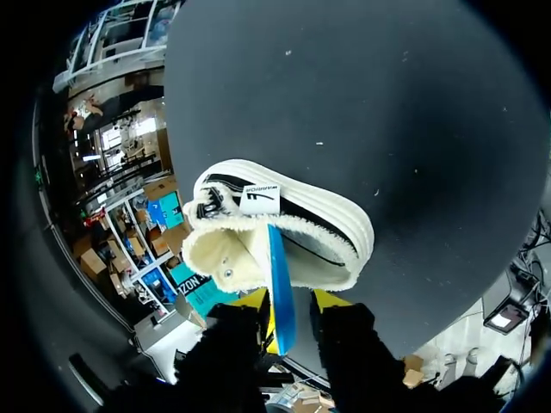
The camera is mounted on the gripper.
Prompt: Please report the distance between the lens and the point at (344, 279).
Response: 140 mm

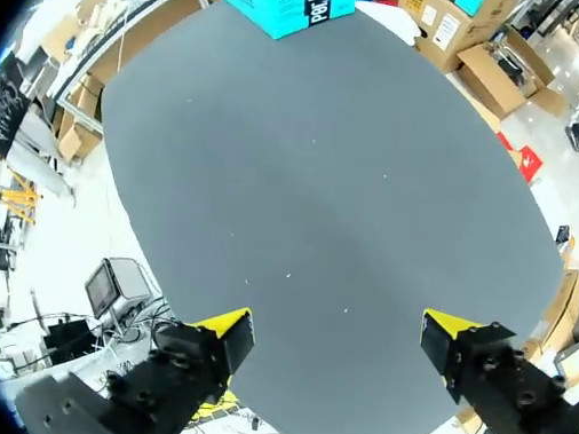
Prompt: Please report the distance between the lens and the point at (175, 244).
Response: 374 mm

